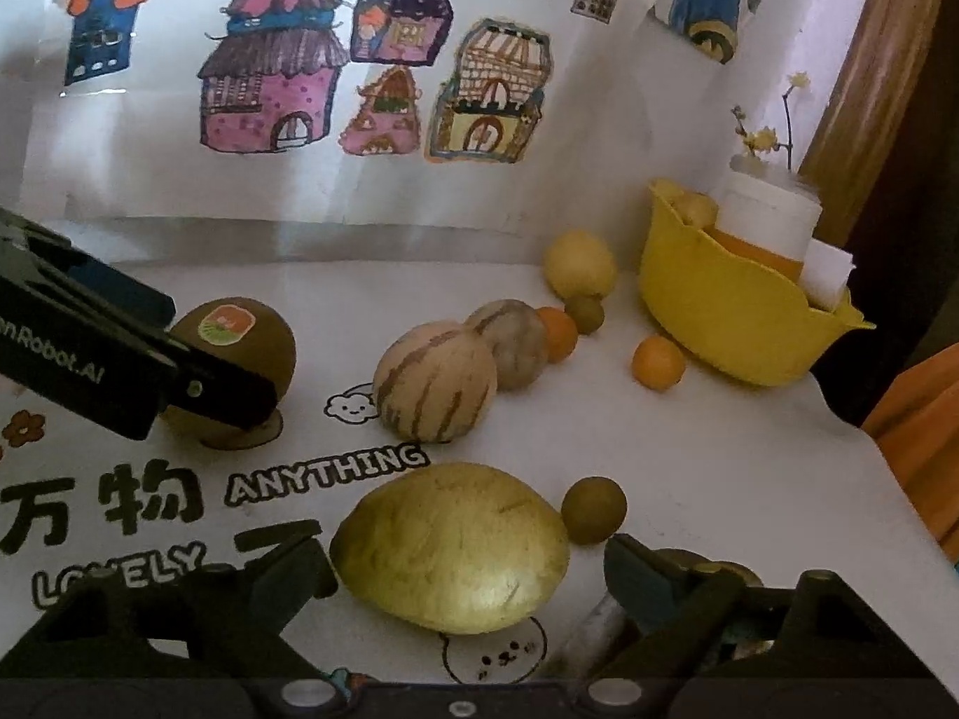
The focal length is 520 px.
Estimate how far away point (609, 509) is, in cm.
20.6
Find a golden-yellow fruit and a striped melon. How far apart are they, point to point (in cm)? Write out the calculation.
Golden-yellow fruit: at (458, 547), depth ≈ 13.8 cm
Striped melon: at (435, 380), depth ≈ 20.7 cm
Difference in the image plane ≈ 5.1 cm
Depth difference = 20.7 - 13.8 = 6.9 cm
Total distance = sqrt(difference in the image plane^2 + depth difference^2) = sqrt(5.1^2 + 6.9^2) = 8.6 cm
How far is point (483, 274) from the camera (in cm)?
37.7
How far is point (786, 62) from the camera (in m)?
0.36
